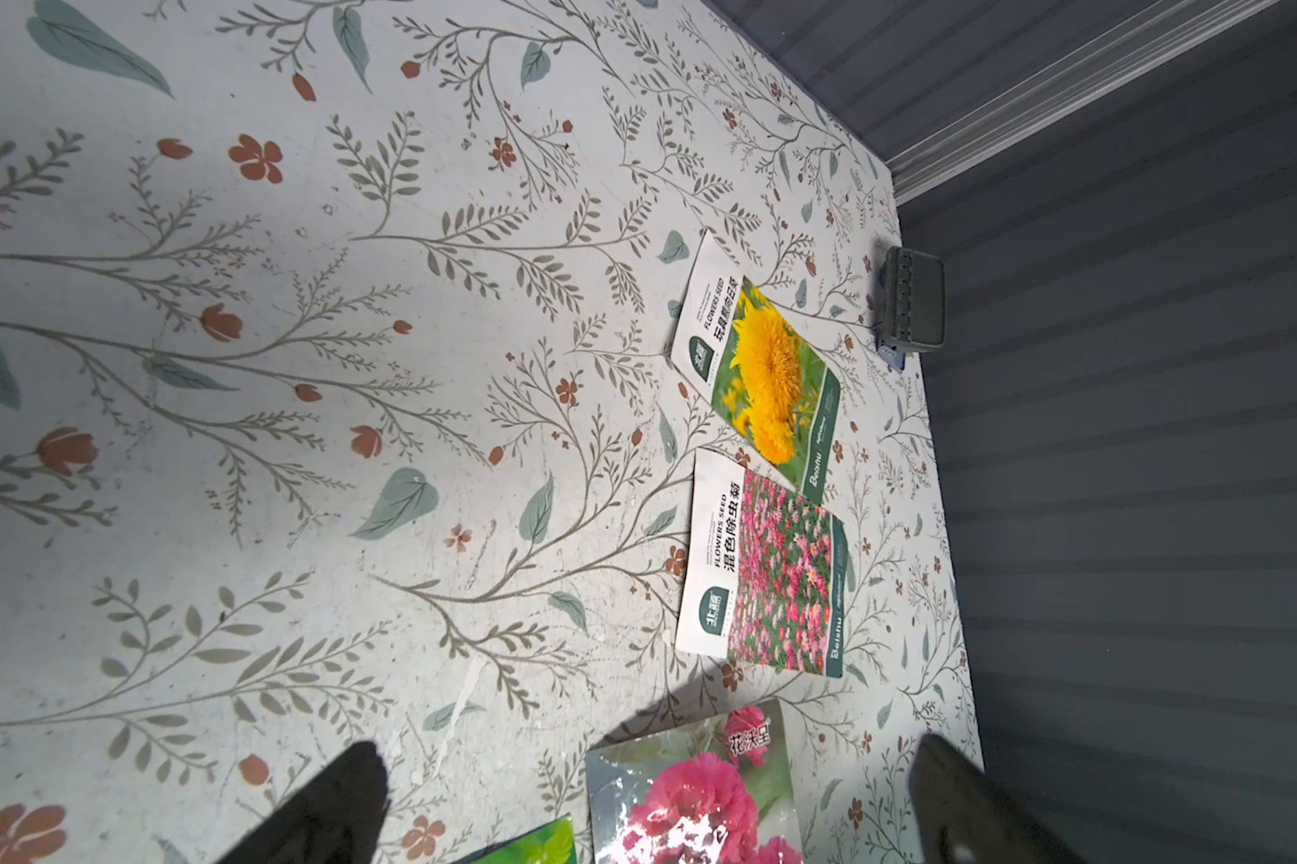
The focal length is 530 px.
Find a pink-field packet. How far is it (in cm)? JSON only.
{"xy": [766, 568], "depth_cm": 34.5}
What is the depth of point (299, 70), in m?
0.202
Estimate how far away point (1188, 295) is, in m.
0.477
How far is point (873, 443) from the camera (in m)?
0.480
